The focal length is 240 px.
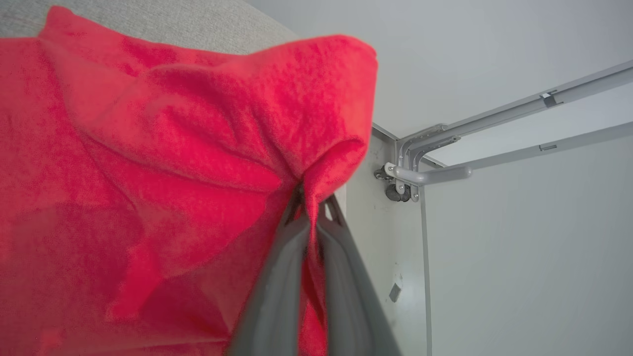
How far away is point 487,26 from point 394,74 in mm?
220

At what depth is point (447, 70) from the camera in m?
0.59

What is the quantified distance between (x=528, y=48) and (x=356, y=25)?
35.3 centimetres

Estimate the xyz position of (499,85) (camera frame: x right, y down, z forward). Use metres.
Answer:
(0.434, -0.211, 0.555)

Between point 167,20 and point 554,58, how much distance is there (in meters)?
0.66

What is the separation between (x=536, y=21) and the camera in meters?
0.43

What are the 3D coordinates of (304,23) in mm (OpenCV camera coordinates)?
(-23, -333, 526)

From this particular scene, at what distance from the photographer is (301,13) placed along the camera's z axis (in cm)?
50.5

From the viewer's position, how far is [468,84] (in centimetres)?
59.4

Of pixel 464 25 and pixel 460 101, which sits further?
pixel 460 101

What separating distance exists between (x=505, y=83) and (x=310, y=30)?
1.531 feet

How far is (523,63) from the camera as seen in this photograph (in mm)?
496

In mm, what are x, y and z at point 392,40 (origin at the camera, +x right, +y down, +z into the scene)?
(180, -313, 558)

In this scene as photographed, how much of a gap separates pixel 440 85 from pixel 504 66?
0.14 m

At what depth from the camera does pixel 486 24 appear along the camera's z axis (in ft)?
1.56

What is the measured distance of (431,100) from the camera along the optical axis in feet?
2.20

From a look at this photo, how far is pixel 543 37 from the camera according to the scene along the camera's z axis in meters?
0.44

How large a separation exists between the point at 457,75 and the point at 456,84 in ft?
0.08

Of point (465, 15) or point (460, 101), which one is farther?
point (460, 101)

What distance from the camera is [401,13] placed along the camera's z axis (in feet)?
1.65
